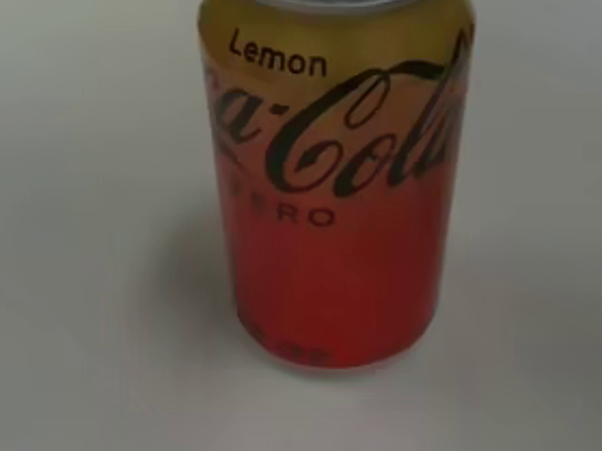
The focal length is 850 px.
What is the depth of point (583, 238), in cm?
29.6
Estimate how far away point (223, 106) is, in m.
0.20
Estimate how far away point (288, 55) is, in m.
0.18
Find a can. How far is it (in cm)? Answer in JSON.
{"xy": [335, 70], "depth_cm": 17.8}
